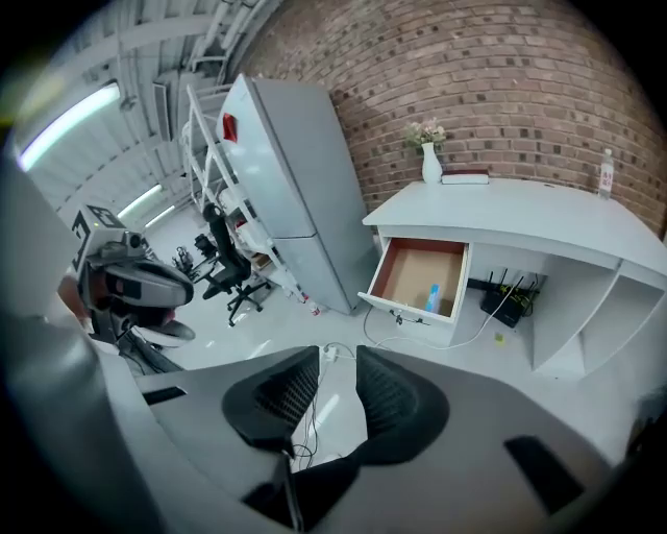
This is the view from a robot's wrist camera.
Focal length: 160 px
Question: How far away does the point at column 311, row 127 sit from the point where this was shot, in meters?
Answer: 0.683

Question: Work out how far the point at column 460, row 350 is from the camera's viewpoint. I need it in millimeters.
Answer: 703

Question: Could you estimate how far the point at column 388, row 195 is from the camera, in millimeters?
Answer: 1048

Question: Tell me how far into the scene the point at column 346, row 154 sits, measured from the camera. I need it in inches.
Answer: 36.0

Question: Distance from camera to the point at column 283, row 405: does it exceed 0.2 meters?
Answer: No.

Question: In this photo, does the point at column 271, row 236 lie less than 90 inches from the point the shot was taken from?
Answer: Yes.

